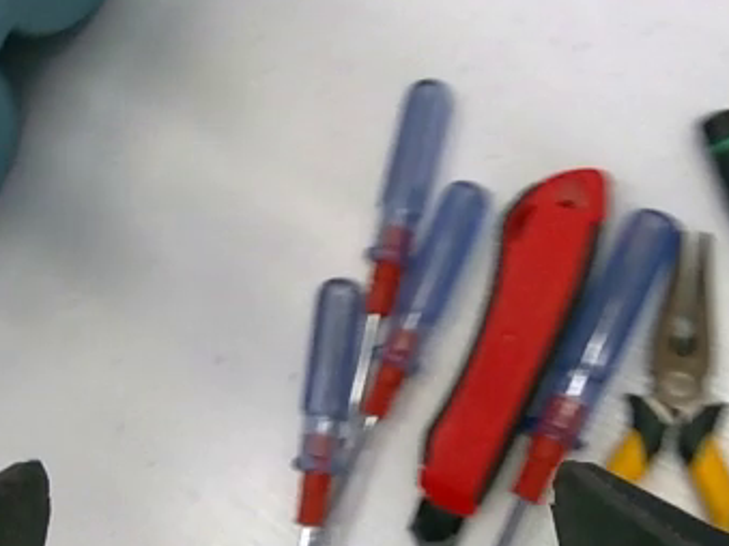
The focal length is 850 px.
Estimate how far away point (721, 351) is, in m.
0.312
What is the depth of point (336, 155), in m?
0.376
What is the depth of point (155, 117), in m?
0.412
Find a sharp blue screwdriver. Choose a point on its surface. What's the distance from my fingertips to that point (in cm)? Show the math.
Where the fingertips would meet: pixel (295, 489), depth ≈ 14.9 cm
Sharp blue screwdriver: pixel (418, 147), depth ≈ 35.1 cm
Forward = object depth - fingertip depth = 35.1 - 14.9 = 20.2 cm
Right of the fingertips ≈ 4.8 cm
Down from the fingertips ≈ -11.0 cm
Straight-line distance = sqrt(forward^2 + right^2 + down^2) = sqrt(20.2^2 + 4.8^2 + (-11.0)^2) = 23.5 cm
